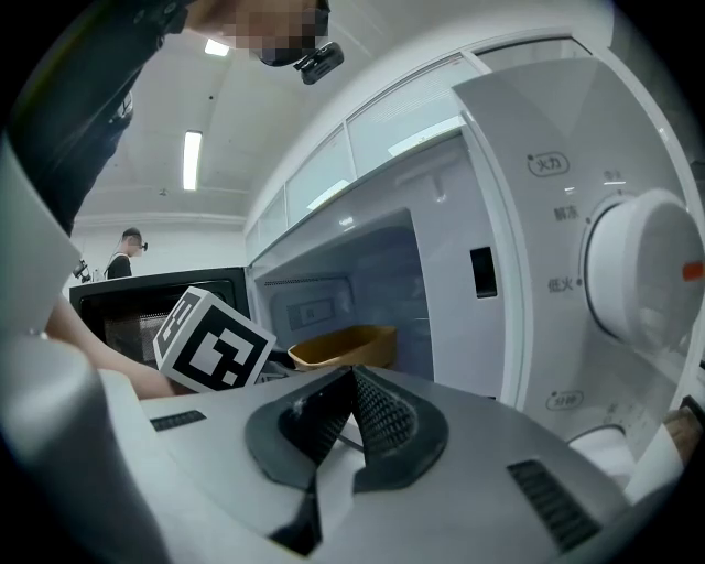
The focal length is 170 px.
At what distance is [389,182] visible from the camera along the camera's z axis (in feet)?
0.291

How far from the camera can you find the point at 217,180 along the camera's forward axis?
2404 millimetres

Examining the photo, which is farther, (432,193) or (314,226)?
(314,226)

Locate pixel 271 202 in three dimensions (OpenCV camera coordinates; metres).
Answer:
(-1.149, -1.135, 2.070)

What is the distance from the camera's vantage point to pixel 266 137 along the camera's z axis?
76.35 inches

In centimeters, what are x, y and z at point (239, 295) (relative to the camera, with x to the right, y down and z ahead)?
(-19.2, 2.2, 24.9)

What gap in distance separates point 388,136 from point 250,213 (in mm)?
2894

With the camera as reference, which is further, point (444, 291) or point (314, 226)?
point (314, 226)

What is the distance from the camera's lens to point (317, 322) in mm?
385

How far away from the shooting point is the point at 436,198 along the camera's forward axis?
0.075 meters

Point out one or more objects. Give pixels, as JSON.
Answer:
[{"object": "dial", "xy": [644, 277]}]

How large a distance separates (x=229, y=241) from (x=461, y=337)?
4.023 m

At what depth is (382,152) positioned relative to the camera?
2.979 feet

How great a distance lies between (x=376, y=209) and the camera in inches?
3.89

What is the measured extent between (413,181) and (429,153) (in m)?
0.017

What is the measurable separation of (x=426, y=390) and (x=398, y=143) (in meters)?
1.208

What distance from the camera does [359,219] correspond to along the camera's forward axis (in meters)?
0.108
